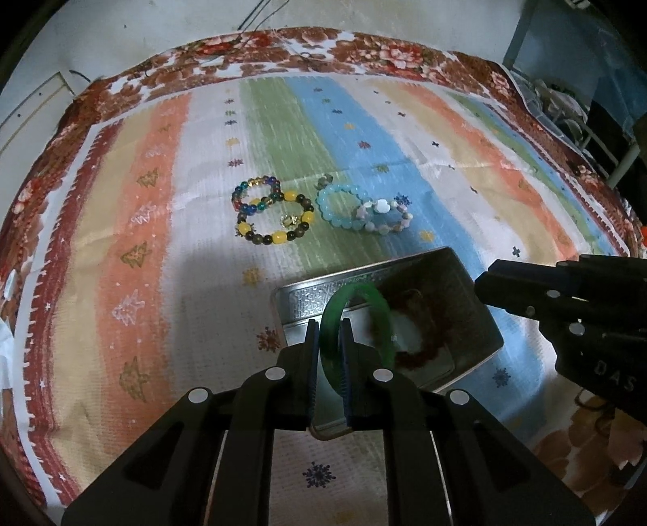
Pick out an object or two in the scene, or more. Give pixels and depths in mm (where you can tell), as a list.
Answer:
- metal tin (307,302): 174 mm
- green bangle (356,324)

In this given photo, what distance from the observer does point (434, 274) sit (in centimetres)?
20.0

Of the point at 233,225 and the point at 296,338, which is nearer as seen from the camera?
the point at 296,338

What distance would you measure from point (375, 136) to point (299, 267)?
274 millimetres

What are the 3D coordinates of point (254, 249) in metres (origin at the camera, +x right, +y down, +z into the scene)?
(-0.072, -0.018, 0.236)

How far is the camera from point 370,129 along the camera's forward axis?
14.78 inches

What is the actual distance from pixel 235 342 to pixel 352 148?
11.99 inches

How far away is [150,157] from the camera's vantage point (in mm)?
298

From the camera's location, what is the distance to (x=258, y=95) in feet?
1.36

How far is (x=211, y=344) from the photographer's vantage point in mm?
182

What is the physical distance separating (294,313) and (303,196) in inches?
5.94

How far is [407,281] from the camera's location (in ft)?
0.68

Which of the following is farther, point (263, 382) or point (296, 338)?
point (296, 338)

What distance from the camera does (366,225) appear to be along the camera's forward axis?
0.27m

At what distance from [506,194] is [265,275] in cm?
41.9

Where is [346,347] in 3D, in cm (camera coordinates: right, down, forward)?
(0.7, 3.2, 9.5)

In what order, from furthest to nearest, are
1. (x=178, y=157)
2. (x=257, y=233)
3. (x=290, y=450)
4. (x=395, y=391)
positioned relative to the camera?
(x=178, y=157), (x=257, y=233), (x=290, y=450), (x=395, y=391)

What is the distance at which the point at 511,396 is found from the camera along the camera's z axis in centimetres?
17.4
